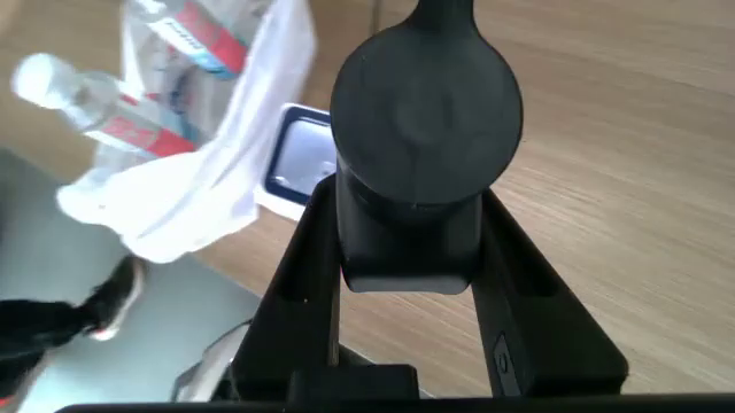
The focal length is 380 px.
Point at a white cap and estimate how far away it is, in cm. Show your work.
Pixel: (47, 79)
Opposite edges: (34, 104), (57, 58)
Apparent size = sqrt((57 - 34)^2 + (104 - 58)^2) = 51 px
Physical size: about 4.0 cm
Distance = focal length * physical size / apparent size = 380 * 4.0 / 51 = 29.8 cm
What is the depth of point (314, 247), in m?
0.10
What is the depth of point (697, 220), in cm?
32.9
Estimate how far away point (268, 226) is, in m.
0.43
